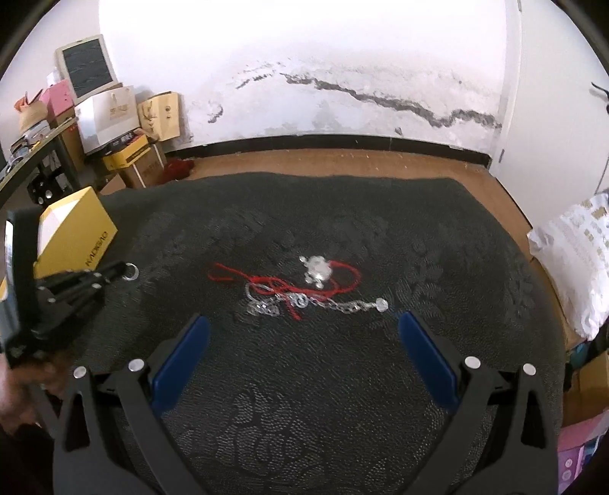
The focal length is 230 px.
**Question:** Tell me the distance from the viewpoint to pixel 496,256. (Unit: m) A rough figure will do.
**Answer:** 0.24 m.

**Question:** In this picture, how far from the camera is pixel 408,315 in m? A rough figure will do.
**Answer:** 0.10 m.

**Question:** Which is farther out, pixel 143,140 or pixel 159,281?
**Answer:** Pixel 143,140.

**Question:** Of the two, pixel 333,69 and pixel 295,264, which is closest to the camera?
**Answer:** Pixel 295,264.

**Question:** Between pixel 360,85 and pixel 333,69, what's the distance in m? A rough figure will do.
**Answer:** 0.19 m.

